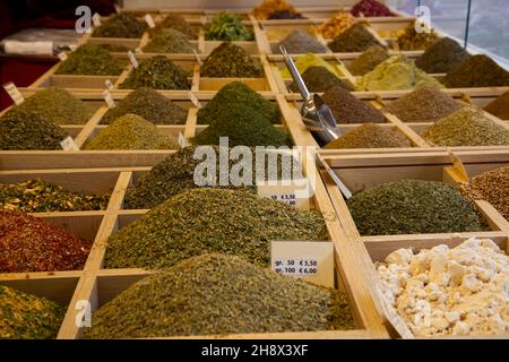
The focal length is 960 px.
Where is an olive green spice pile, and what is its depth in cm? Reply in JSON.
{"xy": [218, 303], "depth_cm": 116.5}
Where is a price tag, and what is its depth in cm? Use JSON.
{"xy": [304, 260], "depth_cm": 131.4}
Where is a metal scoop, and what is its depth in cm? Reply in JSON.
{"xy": [313, 108], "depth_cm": 190.2}
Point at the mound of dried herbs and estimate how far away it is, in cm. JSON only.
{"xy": [209, 229], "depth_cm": 134.7}
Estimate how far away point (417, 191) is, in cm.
149.8
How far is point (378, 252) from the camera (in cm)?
138.0
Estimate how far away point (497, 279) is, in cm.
126.4
